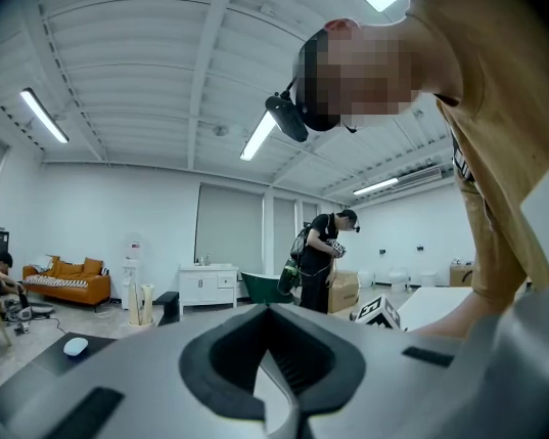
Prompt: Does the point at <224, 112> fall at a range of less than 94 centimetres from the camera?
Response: No

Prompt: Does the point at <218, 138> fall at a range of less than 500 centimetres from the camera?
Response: Yes

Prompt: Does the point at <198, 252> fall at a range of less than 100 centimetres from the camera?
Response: No

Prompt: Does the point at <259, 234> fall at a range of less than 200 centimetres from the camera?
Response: No

